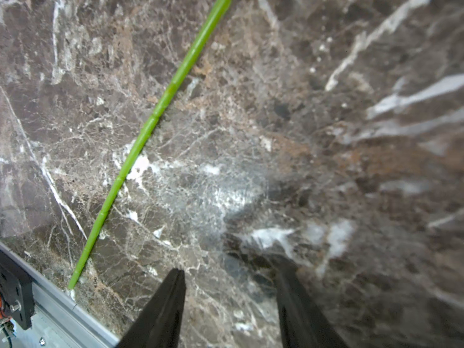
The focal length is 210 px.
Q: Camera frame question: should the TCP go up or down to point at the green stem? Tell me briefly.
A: Direction: up.
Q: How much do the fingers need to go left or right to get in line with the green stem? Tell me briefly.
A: Roughly 0.4 centimetres to the left.
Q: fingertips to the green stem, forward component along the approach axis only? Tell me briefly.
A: Approximately 4.9 centimetres.
